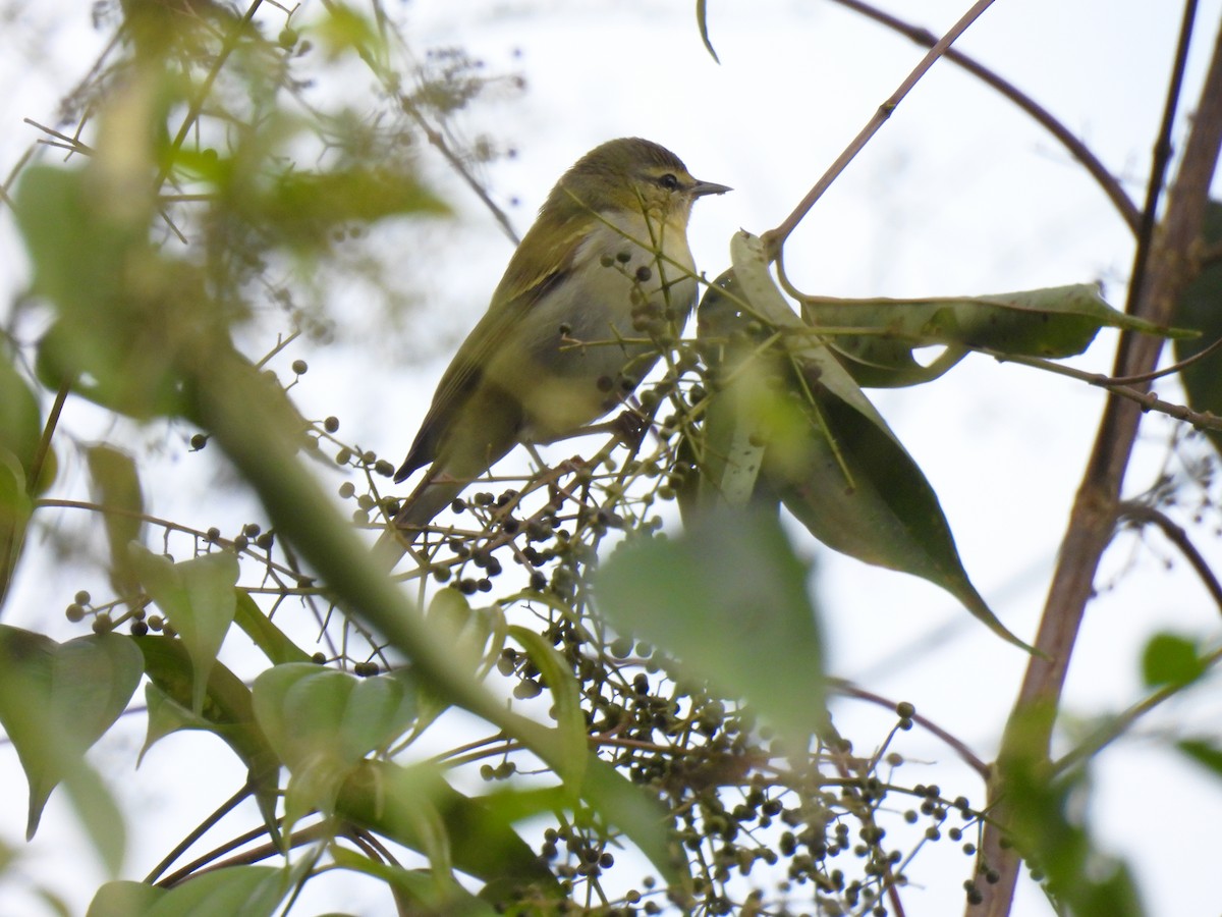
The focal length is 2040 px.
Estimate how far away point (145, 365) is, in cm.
21.1
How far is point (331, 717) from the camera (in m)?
0.258
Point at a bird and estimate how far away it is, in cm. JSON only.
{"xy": [562, 320], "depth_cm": 47.8}
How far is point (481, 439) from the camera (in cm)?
45.1
